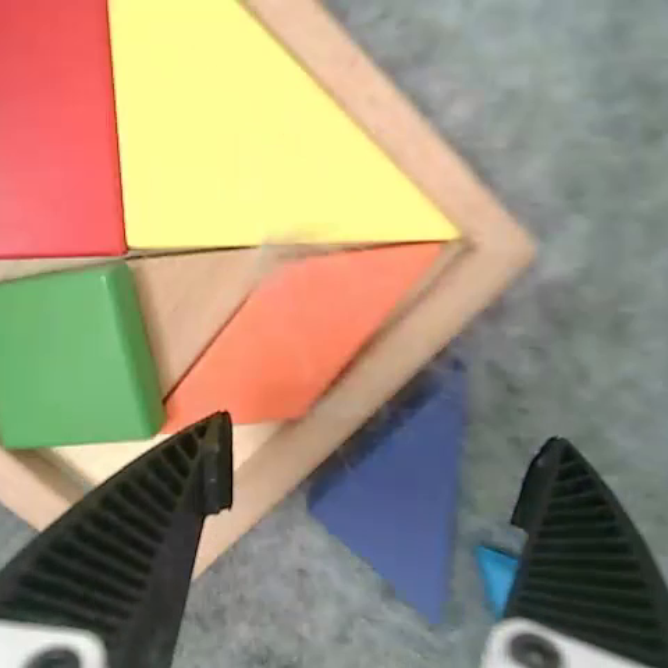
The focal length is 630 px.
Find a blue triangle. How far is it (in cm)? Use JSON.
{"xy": [387, 500], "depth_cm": 14.6}
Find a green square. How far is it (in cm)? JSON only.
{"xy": [59, 340], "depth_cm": 13.0}
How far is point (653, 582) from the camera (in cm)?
8.4
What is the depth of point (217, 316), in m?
0.133
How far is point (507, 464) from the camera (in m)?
0.154
